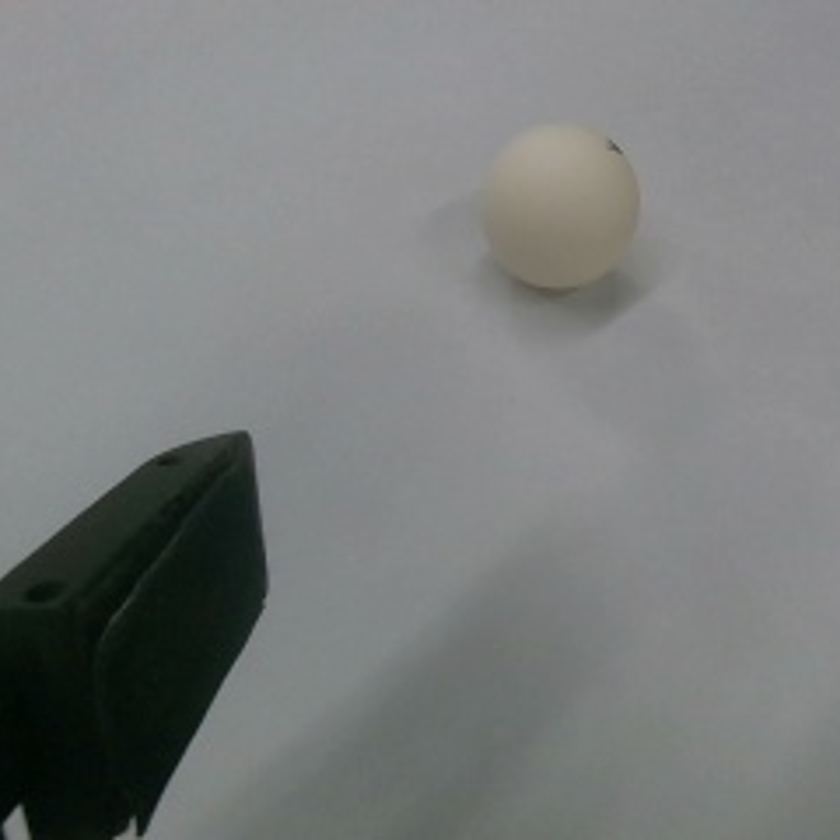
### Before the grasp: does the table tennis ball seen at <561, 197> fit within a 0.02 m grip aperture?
no

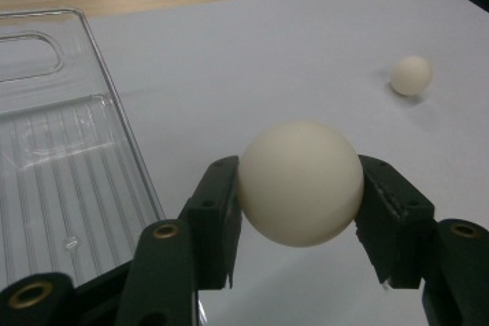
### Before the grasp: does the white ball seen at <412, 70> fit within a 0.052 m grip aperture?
yes

